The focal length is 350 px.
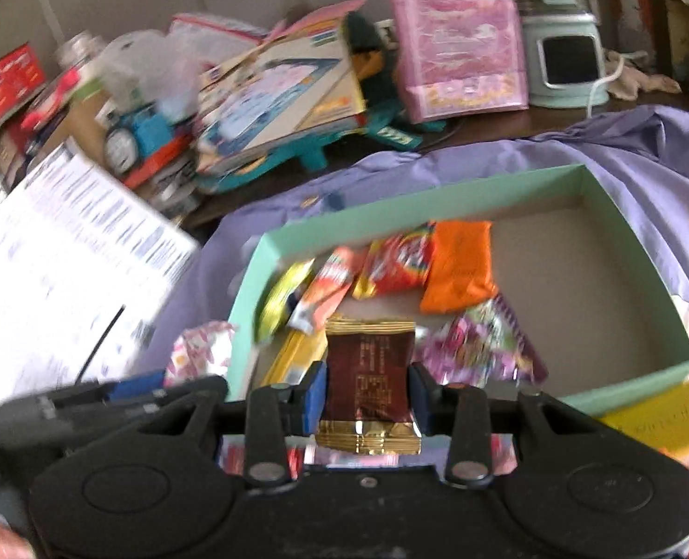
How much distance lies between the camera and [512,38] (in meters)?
0.395

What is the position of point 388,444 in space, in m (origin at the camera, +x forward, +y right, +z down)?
(0.124, 0.017, 0.065)

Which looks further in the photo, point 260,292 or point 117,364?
point 117,364

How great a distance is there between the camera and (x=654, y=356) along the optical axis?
0.181 metres

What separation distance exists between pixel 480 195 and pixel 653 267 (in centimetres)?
19.5

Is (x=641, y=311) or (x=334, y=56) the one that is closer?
(x=641, y=311)

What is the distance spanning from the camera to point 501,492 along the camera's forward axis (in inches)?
1.81

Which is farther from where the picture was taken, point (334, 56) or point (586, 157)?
point (334, 56)

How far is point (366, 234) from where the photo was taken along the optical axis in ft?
1.280

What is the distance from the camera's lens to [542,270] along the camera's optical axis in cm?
28.7

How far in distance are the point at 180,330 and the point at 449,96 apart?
0.535 metres

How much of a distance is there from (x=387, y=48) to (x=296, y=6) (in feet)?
1.091

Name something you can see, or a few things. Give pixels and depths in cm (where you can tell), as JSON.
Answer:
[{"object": "purple-and-white crinkled wrapper", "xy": [482, 347], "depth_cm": 23.5}, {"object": "yellow packet", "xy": [666, 417]}]

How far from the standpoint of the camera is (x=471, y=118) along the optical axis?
518 mm

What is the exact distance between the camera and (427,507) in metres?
0.046

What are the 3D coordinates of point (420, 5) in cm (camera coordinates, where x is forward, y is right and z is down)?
(34.8, 9.5, -37.3)

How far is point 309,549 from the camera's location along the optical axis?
0.124ft

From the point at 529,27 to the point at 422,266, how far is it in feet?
1.486
